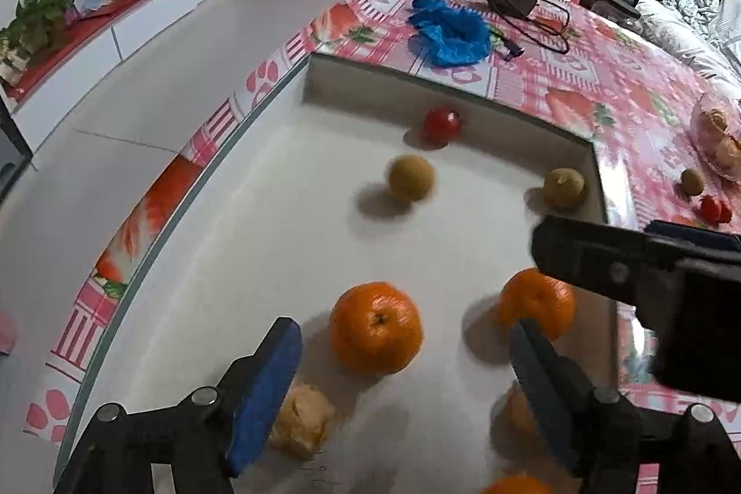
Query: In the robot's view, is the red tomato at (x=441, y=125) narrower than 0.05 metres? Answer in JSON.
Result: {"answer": true}
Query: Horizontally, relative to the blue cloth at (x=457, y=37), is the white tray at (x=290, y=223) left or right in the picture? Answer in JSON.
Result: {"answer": "left"}
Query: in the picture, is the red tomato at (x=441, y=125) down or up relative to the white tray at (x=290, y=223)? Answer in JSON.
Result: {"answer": "up"}
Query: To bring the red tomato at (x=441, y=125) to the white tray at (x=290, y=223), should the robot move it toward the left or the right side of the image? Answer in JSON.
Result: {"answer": "left"}
